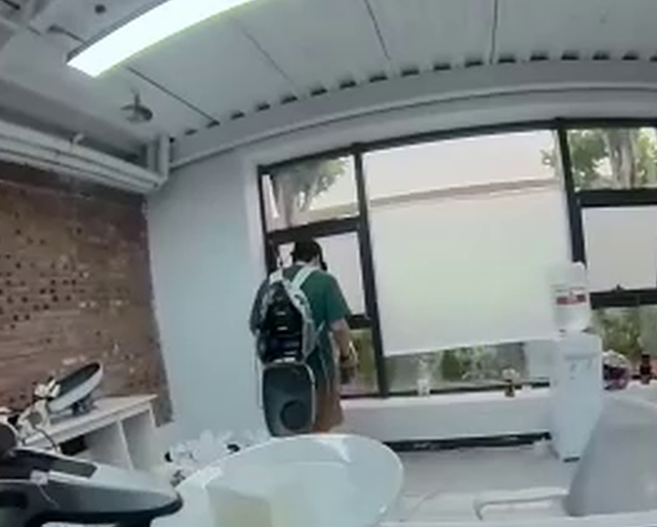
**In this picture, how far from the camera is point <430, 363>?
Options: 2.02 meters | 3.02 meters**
3.02 meters

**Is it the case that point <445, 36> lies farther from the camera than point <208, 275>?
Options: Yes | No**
No

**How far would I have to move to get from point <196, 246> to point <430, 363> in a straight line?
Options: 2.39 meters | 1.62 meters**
2.39 meters

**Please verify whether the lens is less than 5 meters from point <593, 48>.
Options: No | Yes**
Yes

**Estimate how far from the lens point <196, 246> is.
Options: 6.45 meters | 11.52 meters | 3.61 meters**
3.61 meters

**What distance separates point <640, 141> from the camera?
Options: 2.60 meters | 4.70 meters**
2.60 meters

